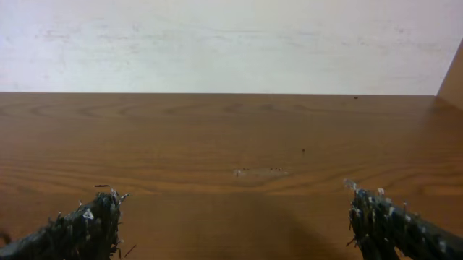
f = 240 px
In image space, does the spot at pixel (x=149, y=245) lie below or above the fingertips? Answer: below
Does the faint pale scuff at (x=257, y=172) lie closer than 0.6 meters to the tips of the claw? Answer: yes
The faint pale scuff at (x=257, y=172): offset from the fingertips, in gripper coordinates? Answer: 0.041 meters to the right, 0.141 meters down and 0.231 meters forward
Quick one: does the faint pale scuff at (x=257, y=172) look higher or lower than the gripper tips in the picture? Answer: higher
